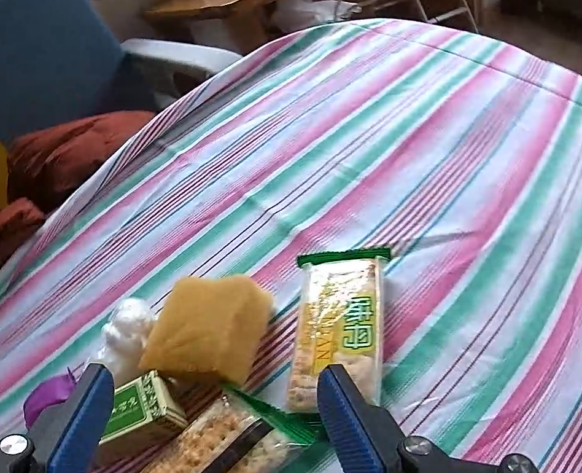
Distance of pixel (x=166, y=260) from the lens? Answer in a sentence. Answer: That's 29 cm.
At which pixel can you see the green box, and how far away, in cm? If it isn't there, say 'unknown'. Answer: (x=143, y=407), 18 cm
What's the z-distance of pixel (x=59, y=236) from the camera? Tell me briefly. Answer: About 35 cm.
